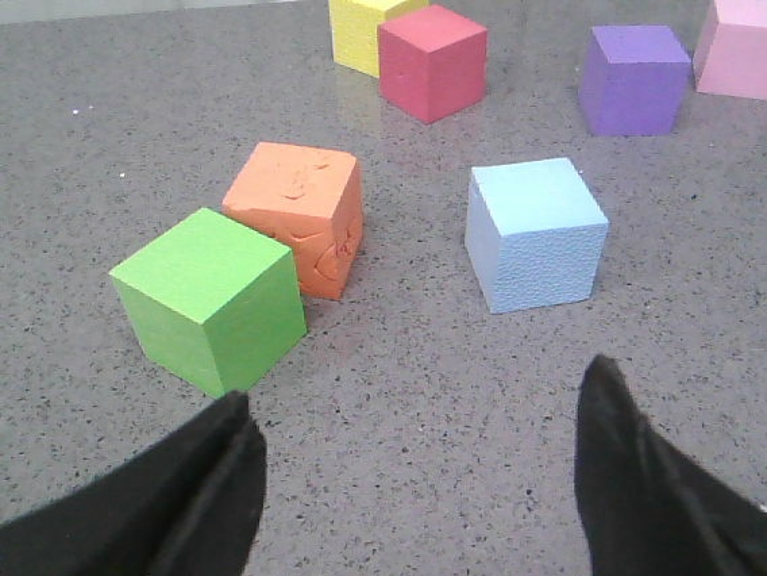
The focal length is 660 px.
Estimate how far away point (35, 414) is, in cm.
32.7
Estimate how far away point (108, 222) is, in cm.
43.0
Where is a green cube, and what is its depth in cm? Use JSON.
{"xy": [208, 291], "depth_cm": 30.2}
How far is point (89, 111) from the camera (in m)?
0.525
